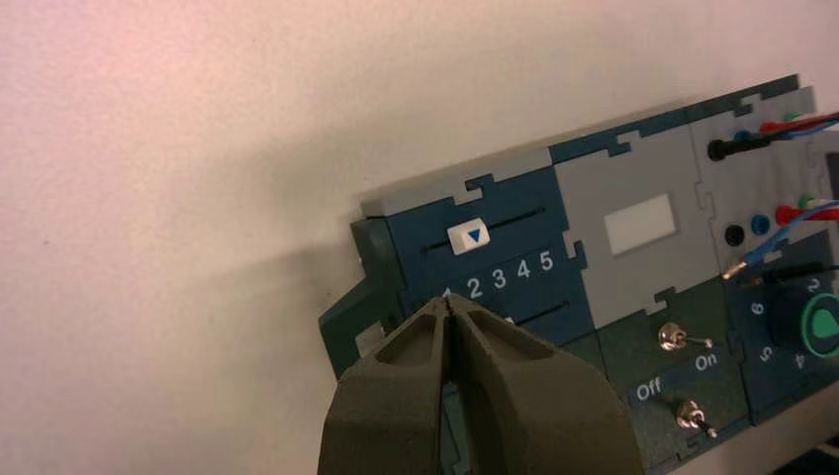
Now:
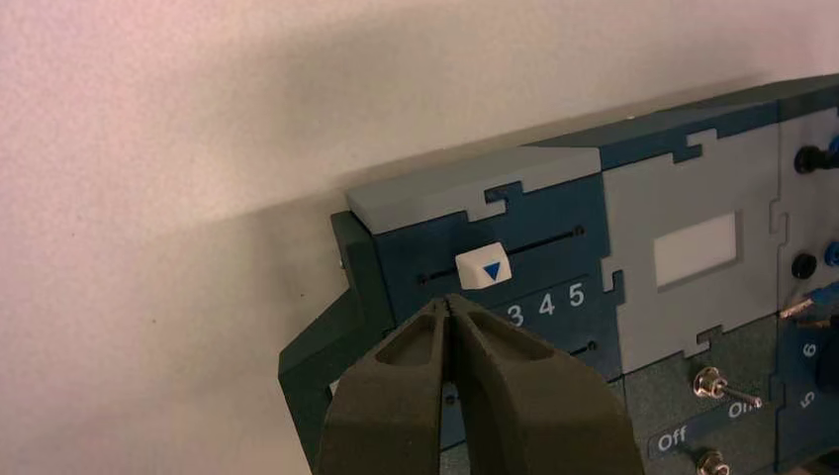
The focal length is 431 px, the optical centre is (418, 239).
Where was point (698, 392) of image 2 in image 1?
[664, 345]
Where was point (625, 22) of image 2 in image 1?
[571, 65]
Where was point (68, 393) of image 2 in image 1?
[143, 382]
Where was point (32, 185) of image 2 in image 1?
[125, 212]
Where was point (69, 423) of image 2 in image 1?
[143, 408]
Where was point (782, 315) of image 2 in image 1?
[724, 277]
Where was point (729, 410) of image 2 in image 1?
[696, 362]
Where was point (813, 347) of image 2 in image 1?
[760, 306]
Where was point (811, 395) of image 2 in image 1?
[768, 350]
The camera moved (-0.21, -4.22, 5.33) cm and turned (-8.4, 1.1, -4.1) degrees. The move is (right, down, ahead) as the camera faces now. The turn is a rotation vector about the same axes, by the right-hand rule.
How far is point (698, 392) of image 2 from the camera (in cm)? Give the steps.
Match in image 1: (664, 345)
Lens distortion: small
Without the rotation = (664, 345) rotated by (8.4, -1.1, 4.1) degrees = (641, 295)
Parallax in y = 295 - 392 = -97 px
Pixels from centre = 295 - 239 = 56 px
Depth = (focal length × move down - pixels from centre × move ahead) / parallax = (431 × (-4.22) - 56 × 5.33) / (-97) = (-1818.82 - 298.48) / (-97) = -2117.3 / (-97) = 21.8 cm
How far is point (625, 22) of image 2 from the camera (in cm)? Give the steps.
Match in image 1: (571, 65)
Lens distortion: small
Without the rotation = (571, 65) rotated by (8.4, -1.1, 4.1) degrees = (588, 0)
Parallax in x = 588 - 625 = -37 px
Pixels from centre = 588 - 418 = 170 px
Depth = (focal length × move right - pixels from centre × move ahead) / parallax = (431 × (-0.21) - 170 × 5.33) / (-37) = (-90.51 - 906.1) / (-37) = -996.61 / (-37) = 26.9 cm
